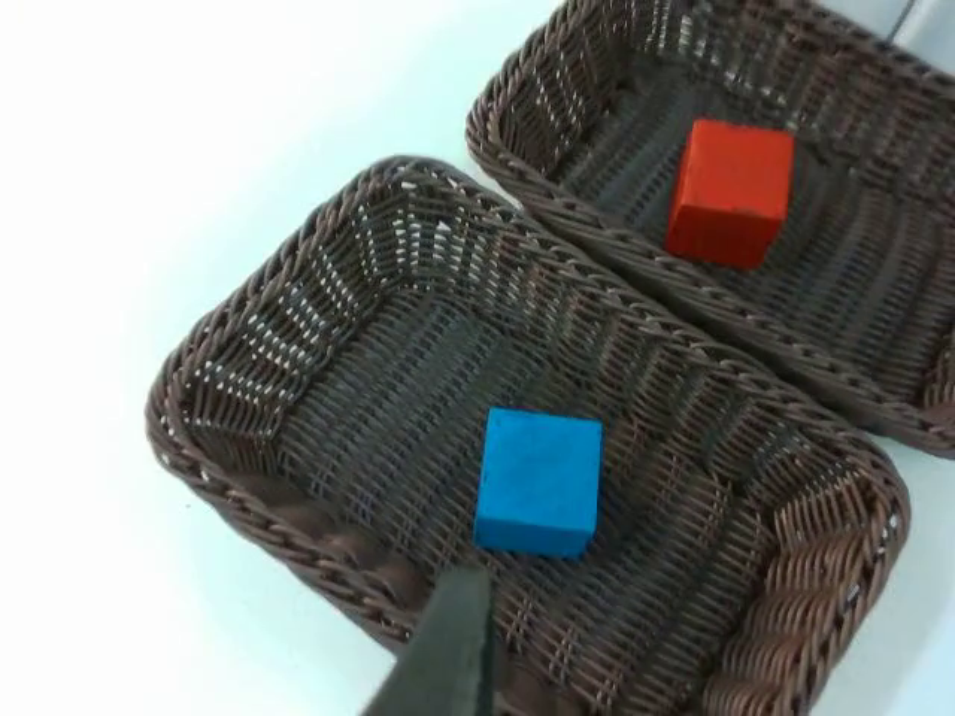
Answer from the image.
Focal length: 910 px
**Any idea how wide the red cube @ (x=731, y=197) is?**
Approx. 5.2 cm

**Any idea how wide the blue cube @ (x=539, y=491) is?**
Approx. 4.9 cm

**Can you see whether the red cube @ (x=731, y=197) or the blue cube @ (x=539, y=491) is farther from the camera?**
The red cube

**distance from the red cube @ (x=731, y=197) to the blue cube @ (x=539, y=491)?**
Approx. 17.3 cm

